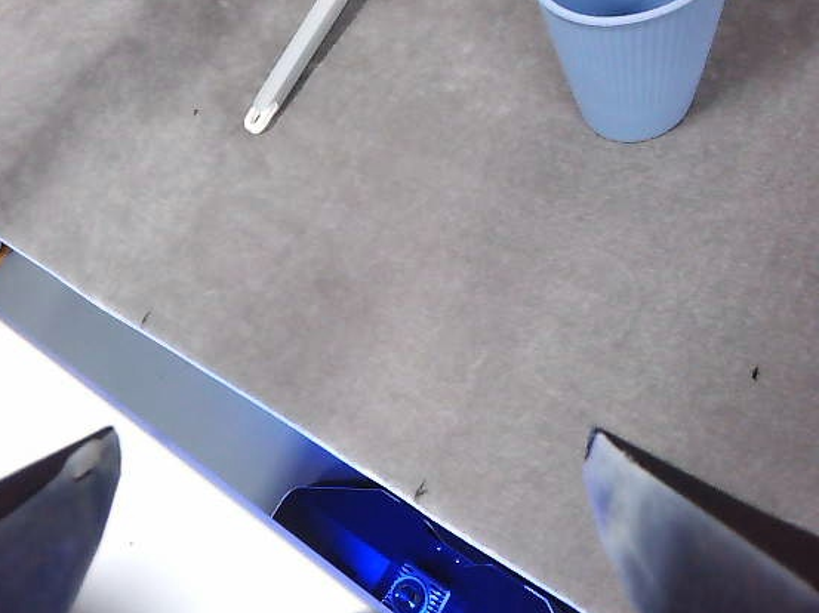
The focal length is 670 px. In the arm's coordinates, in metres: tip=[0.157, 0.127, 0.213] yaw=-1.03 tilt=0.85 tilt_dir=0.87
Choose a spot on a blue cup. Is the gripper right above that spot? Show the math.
Blue cup: at (633, 24)
Where the gripper would land: (505, 540)
Error right in the image ≈ 0.079 m
Error up in the image ≈ 0.174 m
Image right, in the arm's axes = (cos(yaw), sin(yaw)) = (cos(-1.03), sin(-1.03)) = (0.515, -0.857)
Image up, in the arm's axes = (-sin(yaw), cos(yaw)) = (0.857, 0.515)
Move = error right × image right + error up × image up = 0.079 × (0.515, -0.857) + 0.174 × (0.857, 0.515) = (0.190, 0.022) m
Target = tip + move = (0.157, 0.127) + (0.190, 0.022) = (0.347, 0.149) m
Distance to move = √(0.190² + 0.022²) = 0.191 m
Lined up (within 0.02 m)? 0.191 ≥ 0.02, so no
